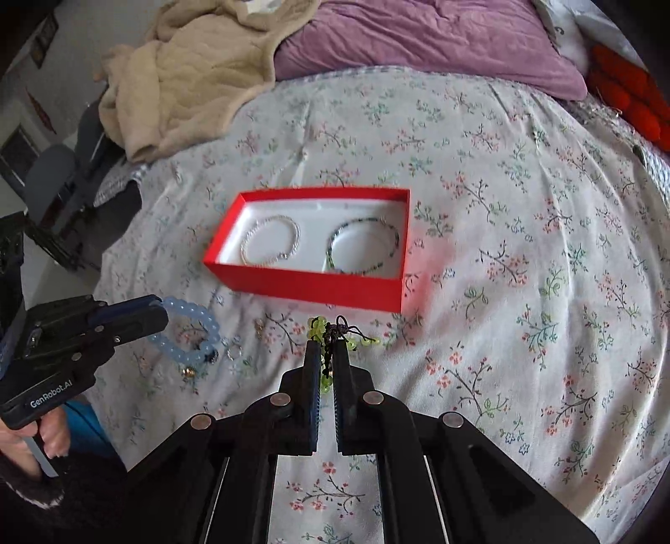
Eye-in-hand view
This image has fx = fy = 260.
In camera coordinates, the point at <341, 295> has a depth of 20.6 centimeters.
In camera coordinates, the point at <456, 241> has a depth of 22.4 centimeters.
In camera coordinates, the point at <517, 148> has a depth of 24.2 centimeters.
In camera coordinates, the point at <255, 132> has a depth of 39.0 centimeters.
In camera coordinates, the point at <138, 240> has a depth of 41.5 centimeters.
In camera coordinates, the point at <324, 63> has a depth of 44.7 centimeters.
